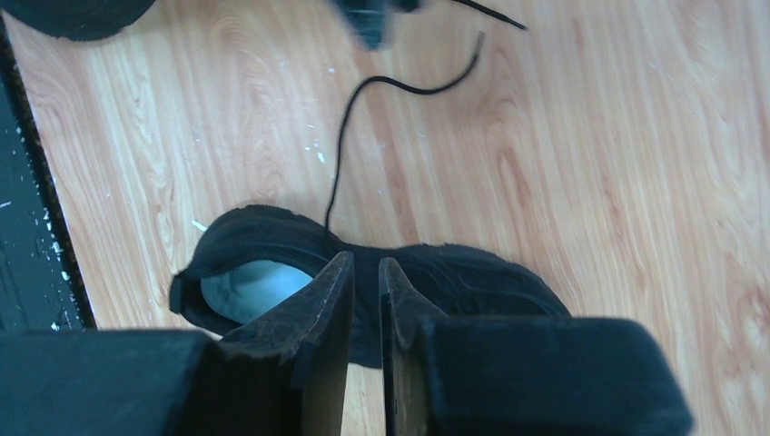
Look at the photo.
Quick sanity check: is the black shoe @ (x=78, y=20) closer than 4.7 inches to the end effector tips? No
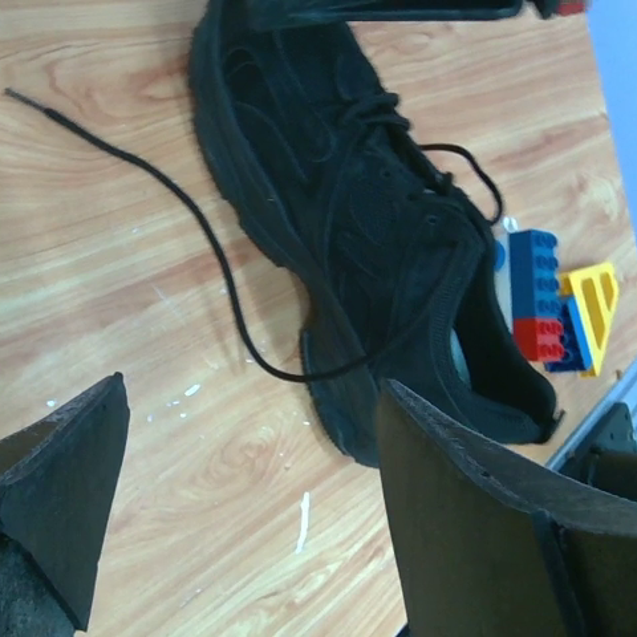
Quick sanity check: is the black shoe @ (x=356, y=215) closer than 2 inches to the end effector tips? No
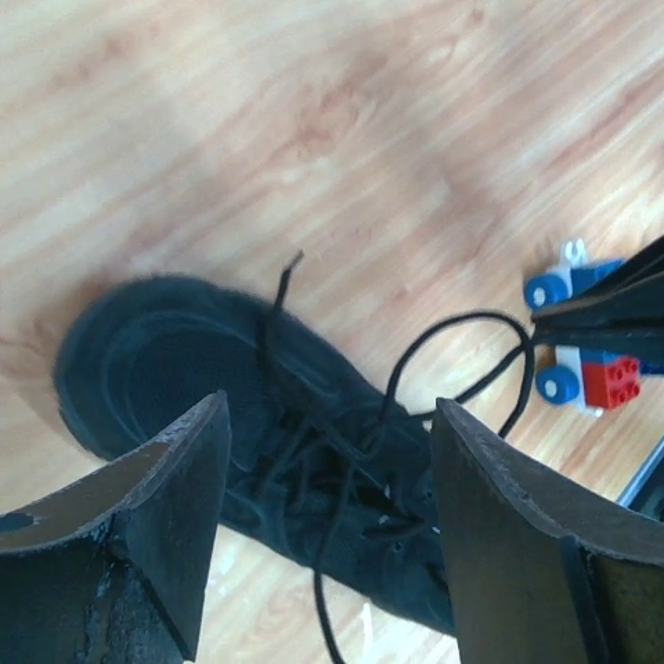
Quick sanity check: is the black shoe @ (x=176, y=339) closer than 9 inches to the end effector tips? Yes
